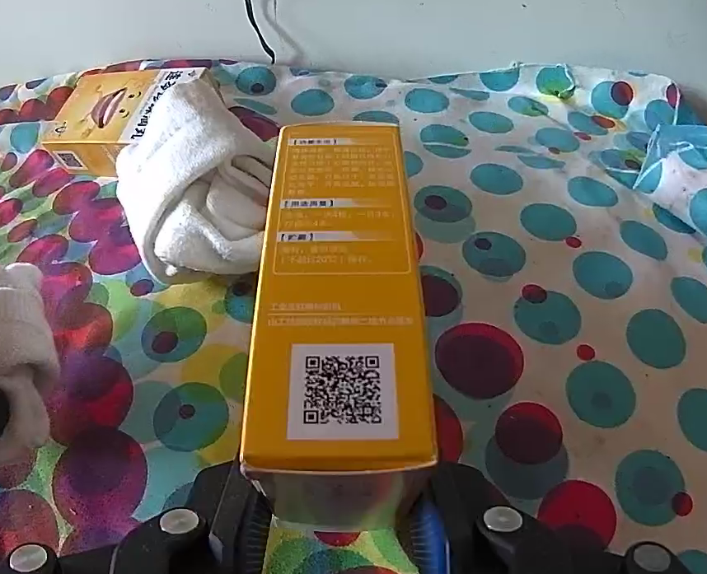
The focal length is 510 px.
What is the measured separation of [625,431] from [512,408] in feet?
0.123

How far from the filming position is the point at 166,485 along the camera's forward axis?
130 millimetres

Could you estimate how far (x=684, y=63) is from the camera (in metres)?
0.246

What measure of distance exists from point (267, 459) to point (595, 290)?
0.146m

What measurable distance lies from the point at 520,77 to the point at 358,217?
0.238 metres

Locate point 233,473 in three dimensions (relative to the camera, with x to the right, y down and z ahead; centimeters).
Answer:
(-2.3, 3.6, 9.0)

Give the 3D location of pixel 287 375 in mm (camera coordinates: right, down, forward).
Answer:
(-11, 14, 79)

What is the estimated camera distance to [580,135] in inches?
9.83

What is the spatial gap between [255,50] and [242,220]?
7.50 inches

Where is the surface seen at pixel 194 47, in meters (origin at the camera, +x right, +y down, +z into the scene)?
(-0.103, -0.158, 0.294)

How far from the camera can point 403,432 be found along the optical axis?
0.242ft

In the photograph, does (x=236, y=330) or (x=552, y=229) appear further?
(x=552, y=229)

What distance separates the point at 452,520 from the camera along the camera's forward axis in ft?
0.254

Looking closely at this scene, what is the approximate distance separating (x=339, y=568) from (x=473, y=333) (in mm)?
86

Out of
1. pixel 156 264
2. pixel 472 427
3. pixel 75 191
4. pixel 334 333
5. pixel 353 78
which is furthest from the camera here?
pixel 353 78

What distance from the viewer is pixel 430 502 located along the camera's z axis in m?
0.083

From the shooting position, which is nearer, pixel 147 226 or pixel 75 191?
pixel 147 226

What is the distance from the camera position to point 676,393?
0.141 m

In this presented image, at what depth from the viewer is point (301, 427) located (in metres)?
0.074

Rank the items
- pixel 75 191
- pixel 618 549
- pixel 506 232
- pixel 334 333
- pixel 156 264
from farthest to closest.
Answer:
pixel 75 191, pixel 506 232, pixel 156 264, pixel 618 549, pixel 334 333

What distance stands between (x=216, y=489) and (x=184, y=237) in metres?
0.087

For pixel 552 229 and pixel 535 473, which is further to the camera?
pixel 552 229

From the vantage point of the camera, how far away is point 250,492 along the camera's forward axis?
0.085 m
